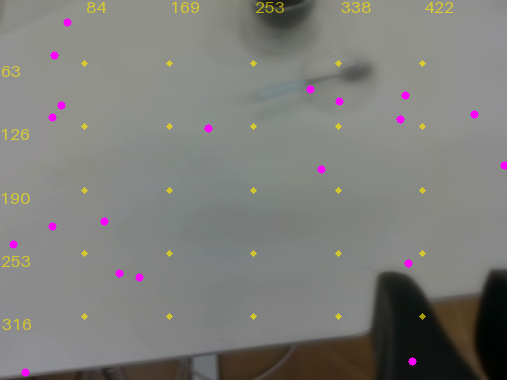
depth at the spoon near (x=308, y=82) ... 22.1 inches.
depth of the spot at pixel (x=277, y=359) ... 49.2 inches.
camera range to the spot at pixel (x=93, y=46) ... 24.2 inches.
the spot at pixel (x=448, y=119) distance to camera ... 20.7 inches.
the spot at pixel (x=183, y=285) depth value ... 18.6 inches.
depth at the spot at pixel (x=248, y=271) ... 18.5 inches.
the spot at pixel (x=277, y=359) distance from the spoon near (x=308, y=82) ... 34.8 inches.
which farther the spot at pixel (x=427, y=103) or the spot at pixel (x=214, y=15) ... The spot at pixel (x=214, y=15).
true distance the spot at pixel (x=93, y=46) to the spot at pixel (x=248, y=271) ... 14.1 inches.
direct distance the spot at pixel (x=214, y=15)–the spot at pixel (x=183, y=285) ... 13.8 inches.
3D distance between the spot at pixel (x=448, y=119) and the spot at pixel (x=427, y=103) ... 1.1 inches.
